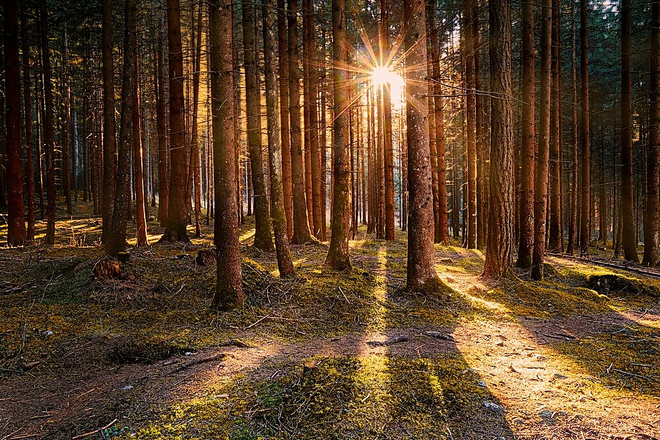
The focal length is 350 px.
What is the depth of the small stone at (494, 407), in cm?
346.5
